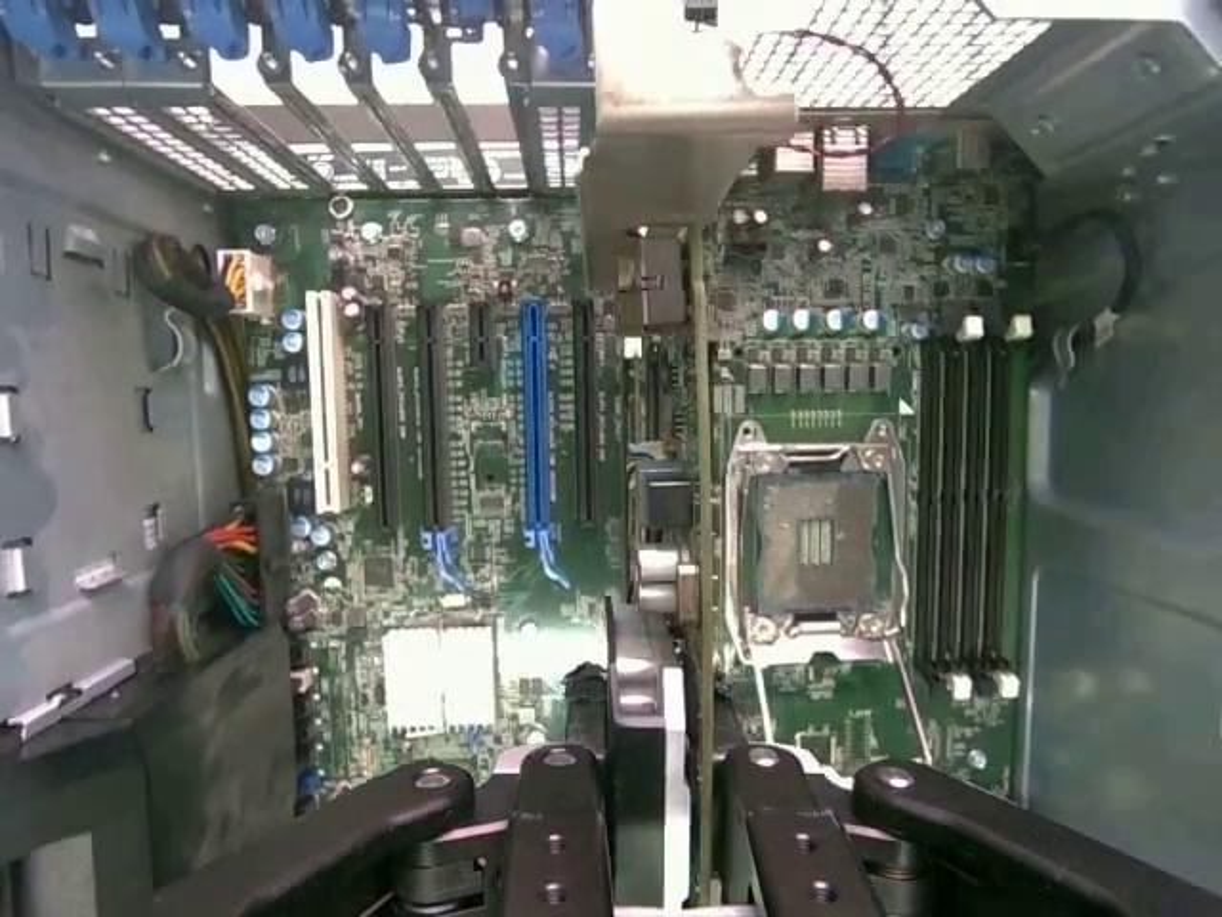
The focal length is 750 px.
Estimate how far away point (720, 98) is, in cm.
9.2
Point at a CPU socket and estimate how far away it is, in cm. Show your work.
Pixel: (812, 520)
Endpoints: (815, 444), (815, 654)
Size in pixels = 654 - 444 = 210 px
Actual size ≈ 8.7 cm
Distance = focal length × actual size / size in pixels = 750 × 8.7 / 210 = 31.1 cm
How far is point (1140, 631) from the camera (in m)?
0.253
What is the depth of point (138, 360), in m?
0.240
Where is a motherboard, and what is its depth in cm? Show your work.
Pixel: (478, 444)
Endpoints: (258, 473), (1020, 466)
Size in pixels = √((1020 - 258)² + (473 - 466)²) = 762 px
Actual size ≈ 31.4 cm
Distance = focal length × actual size / size in pixels = 750 × 31.4 / 762 = 30.9 cm
